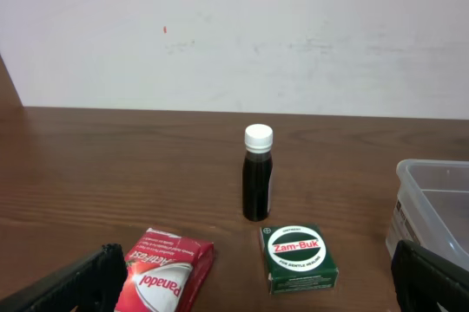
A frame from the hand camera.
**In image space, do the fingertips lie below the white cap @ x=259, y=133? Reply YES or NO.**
YES.

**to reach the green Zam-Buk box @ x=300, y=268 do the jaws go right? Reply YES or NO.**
YES

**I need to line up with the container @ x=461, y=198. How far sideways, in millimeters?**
My estimate is 214 millimeters right.

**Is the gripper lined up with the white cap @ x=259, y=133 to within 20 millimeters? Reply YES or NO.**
NO

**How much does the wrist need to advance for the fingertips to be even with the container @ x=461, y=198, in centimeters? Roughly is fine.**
17 centimeters ahead.

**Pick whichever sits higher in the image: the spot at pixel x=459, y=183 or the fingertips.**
The spot at pixel x=459, y=183 is higher in the image.

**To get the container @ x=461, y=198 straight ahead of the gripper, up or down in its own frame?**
Go down.

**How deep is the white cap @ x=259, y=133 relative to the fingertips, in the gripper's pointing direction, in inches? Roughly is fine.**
8 inches along the approach axis.

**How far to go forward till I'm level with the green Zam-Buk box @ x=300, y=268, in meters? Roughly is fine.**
The green Zam-Buk box @ x=300, y=268: 0.12 meters.

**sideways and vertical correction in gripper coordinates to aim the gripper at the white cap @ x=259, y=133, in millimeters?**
You'd move 8 millimeters right and 34 millimeters down.

